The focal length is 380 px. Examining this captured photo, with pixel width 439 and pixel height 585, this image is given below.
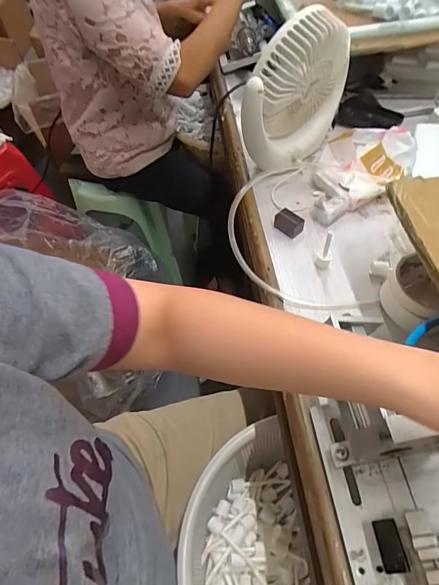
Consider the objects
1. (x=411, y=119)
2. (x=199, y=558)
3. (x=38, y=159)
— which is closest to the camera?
(x=199, y=558)

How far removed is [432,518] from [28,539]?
310 mm

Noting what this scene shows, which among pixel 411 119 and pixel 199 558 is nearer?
pixel 199 558

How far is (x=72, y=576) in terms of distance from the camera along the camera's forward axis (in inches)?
8.61

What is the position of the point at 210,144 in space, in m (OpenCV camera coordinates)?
(-0.023, -0.383, 0.990)

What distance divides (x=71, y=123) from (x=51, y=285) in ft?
2.599

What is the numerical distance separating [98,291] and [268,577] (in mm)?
493

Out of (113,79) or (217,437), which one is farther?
(113,79)

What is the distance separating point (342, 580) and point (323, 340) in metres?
0.228

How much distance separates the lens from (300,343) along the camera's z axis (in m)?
0.259

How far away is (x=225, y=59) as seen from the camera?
808 millimetres

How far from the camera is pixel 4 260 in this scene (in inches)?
8.92

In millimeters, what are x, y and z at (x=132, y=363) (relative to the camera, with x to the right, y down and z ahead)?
(-70, 57, 309)

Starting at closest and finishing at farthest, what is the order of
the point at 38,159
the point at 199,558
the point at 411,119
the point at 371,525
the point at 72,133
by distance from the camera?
the point at 371,525 < the point at 199,558 < the point at 411,119 < the point at 72,133 < the point at 38,159

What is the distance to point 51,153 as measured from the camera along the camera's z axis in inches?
54.44

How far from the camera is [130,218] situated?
108.8cm

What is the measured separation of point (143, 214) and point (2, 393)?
0.910m

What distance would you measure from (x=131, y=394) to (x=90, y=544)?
0.643 meters

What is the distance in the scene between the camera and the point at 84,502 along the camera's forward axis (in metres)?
0.245

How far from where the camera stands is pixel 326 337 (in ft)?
0.822

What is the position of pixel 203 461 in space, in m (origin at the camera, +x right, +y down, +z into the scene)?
(-0.023, 0.235, 0.531)

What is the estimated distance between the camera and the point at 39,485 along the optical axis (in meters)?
0.225

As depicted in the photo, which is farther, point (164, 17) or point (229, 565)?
point (164, 17)
